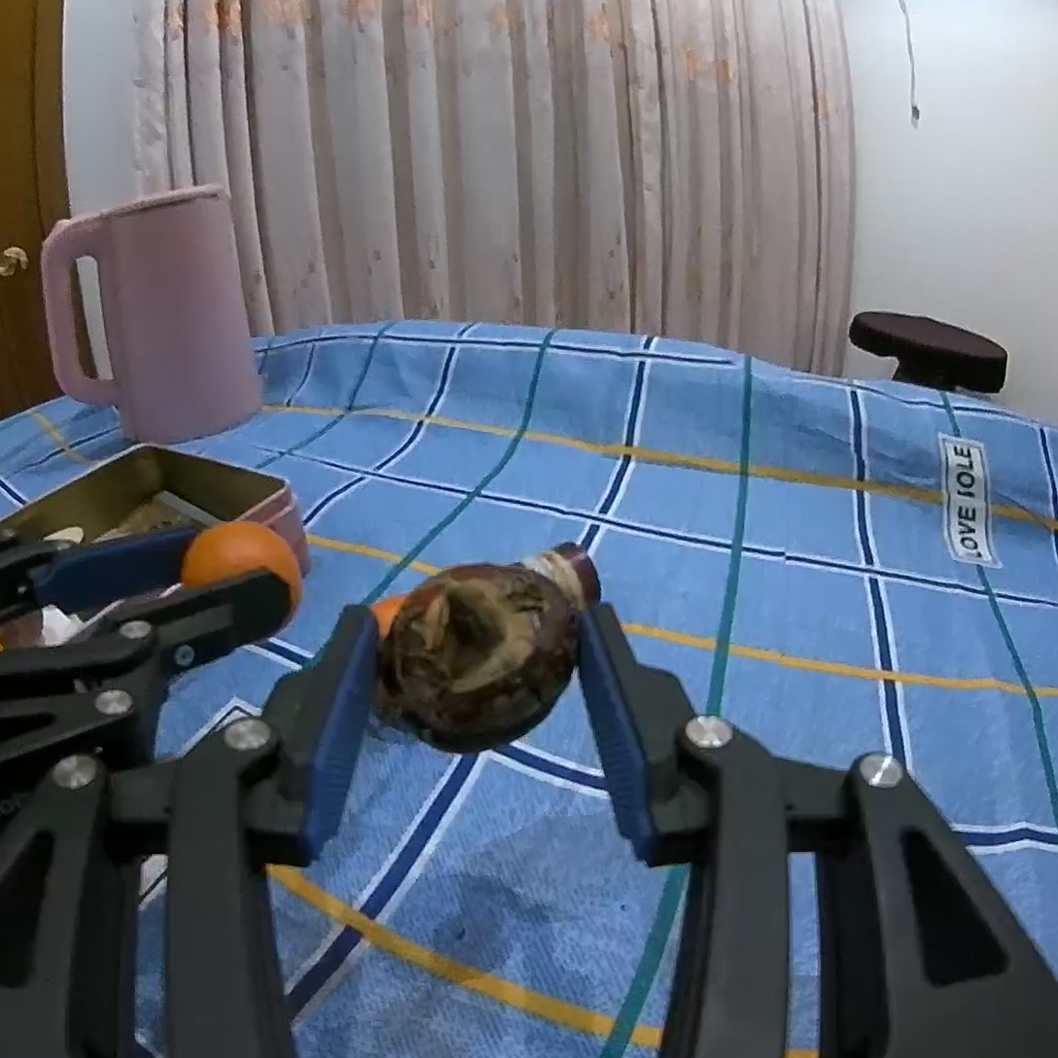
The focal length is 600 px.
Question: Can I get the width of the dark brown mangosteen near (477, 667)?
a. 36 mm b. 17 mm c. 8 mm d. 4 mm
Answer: a.

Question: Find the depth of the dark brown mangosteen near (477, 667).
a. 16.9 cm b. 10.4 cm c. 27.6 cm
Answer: b.

